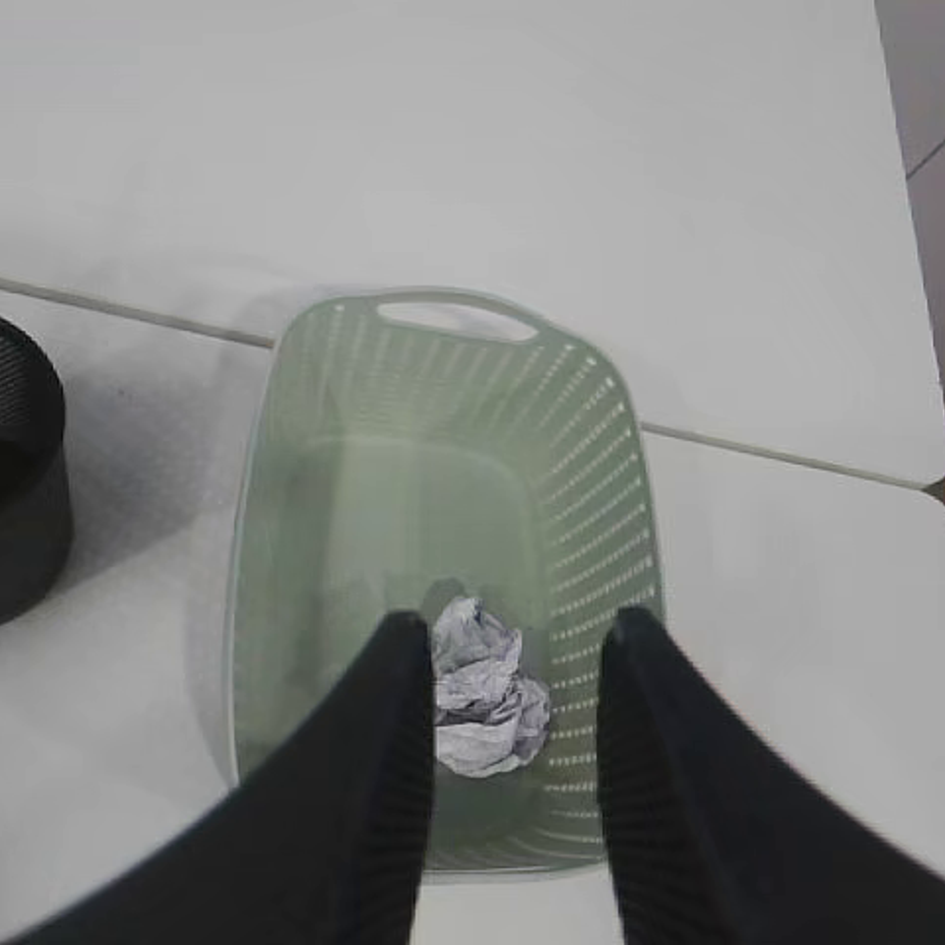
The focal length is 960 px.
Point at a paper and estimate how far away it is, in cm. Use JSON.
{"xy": [489, 692], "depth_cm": 36.2}
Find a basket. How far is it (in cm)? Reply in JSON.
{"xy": [282, 491], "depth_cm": 42.3}
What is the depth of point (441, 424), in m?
0.454
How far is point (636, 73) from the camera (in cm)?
63.3
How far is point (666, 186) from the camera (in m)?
0.597
